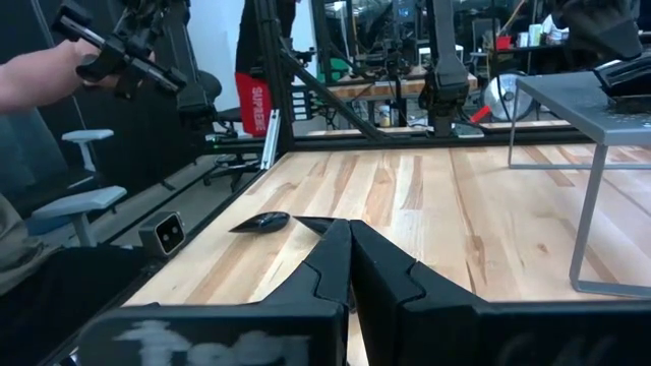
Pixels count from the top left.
**the depth at the black teardrop-shaped mini plate at x=265, y=223 in centimeters? Return JSON.**
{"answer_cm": 46.9}

**What's the left-right separation from the fingertips to the black teardrop-shaped mini plate at x=265, y=223 in centimeters? Return JSON. Count right as positive.**
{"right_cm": -9.4}

